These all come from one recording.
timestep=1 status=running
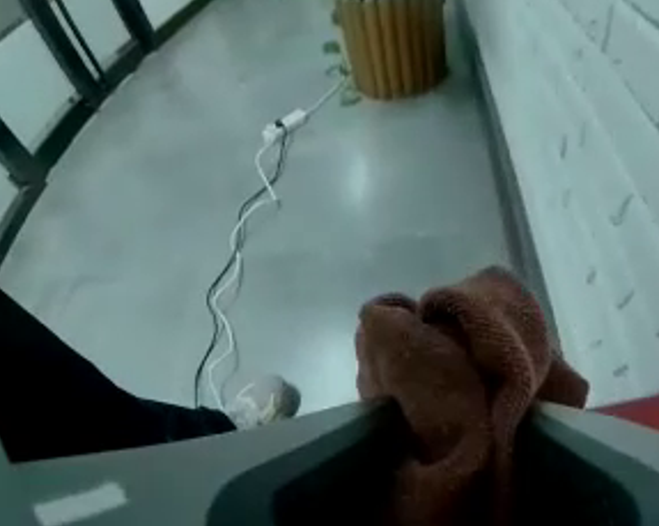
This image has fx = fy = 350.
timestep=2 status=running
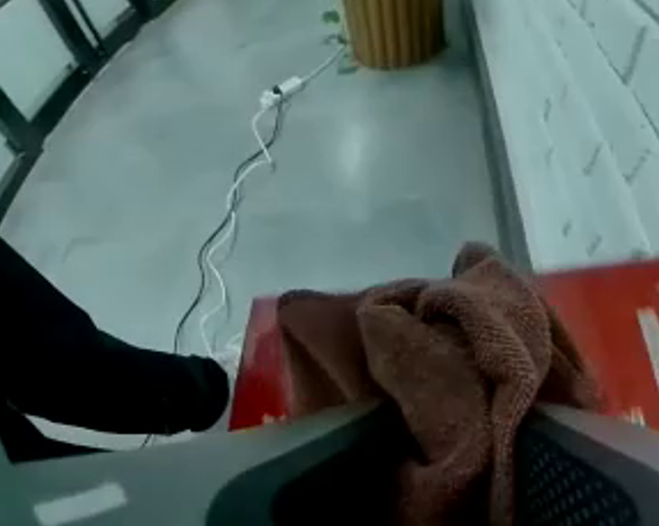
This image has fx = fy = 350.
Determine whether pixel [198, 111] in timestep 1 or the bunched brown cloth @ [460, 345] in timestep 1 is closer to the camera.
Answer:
Should be the bunched brown cloth @ [460, 345] in timestep 1.
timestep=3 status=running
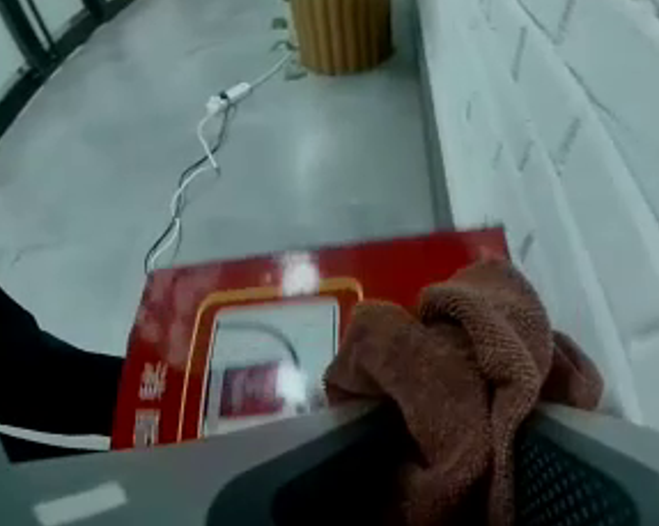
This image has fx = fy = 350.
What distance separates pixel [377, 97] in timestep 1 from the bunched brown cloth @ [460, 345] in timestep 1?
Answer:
About 126.2cm, straight-line.
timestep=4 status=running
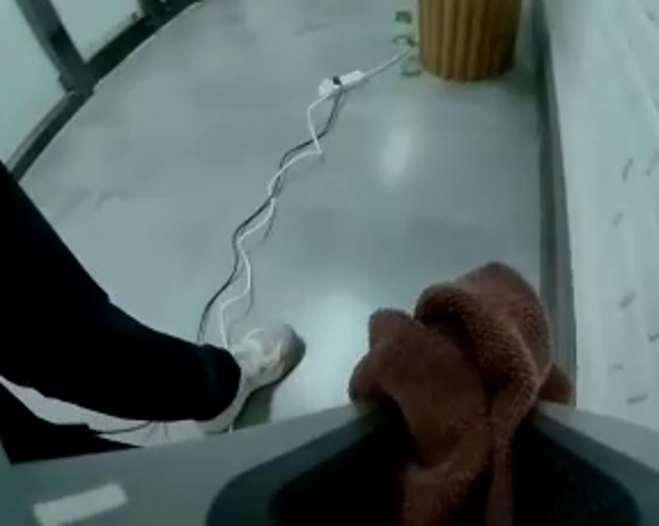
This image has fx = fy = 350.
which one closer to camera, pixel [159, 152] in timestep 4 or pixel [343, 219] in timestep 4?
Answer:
I'd say pixel [343, 219] in timestep 4.
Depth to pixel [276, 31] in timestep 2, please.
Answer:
162.8cm, roughly.
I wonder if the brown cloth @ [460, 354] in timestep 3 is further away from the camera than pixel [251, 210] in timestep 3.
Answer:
No.
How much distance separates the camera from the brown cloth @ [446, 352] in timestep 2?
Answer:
Estimated at 9.6cm.
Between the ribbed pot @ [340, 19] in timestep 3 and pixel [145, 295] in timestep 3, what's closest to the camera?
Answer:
It looks like pixel [145, 295] in timestep 3 is nearer.
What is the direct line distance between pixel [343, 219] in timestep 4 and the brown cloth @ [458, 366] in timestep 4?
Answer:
approx 81.0cm
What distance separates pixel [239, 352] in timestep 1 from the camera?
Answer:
84.9cm or so.
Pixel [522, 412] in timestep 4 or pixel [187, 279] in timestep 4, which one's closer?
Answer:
Closer: pixel [522, 412] in timestep 4
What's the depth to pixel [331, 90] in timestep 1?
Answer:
About 133.0cm.
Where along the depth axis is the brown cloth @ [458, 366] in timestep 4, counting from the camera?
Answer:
9.4cm or so.
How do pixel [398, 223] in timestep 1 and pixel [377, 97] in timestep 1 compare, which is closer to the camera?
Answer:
That's pixel [398, 223] in timestep 1.
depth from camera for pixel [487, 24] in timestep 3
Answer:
29.2cm from the camera.
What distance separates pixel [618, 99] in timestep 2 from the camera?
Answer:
It's about 18.9cm away.
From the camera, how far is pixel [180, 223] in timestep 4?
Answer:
I'd say 108.1cm.
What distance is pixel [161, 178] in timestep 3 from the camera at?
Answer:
Maybe 115.9cm.
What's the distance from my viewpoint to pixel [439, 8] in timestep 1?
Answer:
97.1cm.
